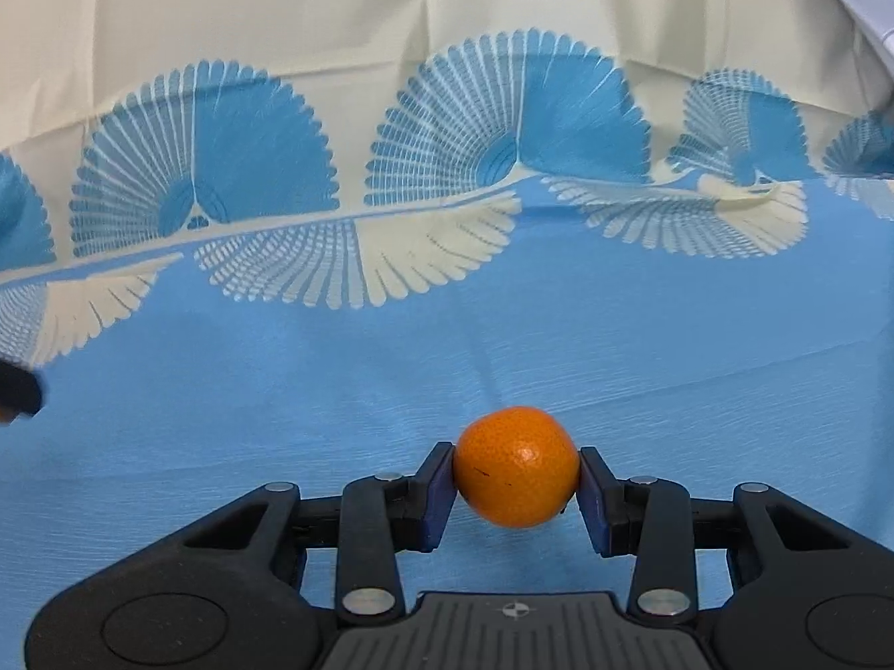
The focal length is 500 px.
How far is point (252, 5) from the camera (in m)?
0.309
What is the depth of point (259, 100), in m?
0.345
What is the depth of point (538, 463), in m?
0.116
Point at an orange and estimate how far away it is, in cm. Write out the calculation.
Pixel: (513, 462)
Edges: (462, 495), (571, 440)
Size in the image = sqrt((571 - 462)^2 + (495 - 440)^2) = 122 px
Physical size ≈ 3.1 cm
Depth = focal length * physical size / size in the image = 500 * 3.1 / 122 = 12.7 cm
